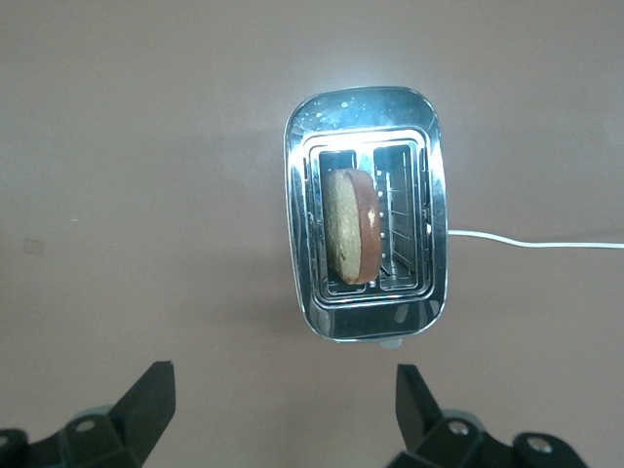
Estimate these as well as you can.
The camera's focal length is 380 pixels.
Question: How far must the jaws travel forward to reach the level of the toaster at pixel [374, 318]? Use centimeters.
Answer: 20.6 cm or so.

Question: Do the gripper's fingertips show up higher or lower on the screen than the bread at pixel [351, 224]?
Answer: The gripper's fingertips are lower in the picture.

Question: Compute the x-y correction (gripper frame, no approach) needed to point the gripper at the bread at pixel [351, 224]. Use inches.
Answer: The alignment correction needed for the bread at pixel [351, 224] in the end effector's frame is 1.8 in right and 1.9 in up.

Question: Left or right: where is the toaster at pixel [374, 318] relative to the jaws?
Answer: Hmm, right.

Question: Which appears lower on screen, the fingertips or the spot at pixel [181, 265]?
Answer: In the shot, the fingertips appear lower than the spot at pixel [181, 265].

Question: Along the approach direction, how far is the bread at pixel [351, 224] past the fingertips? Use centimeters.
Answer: Around 17.5 cm to go.

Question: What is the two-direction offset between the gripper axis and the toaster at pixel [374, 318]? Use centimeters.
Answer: To center the toaster at pixel [374, 318] on the tool axis, the gripper moves 7.3 cm right and 4.7 cm down.

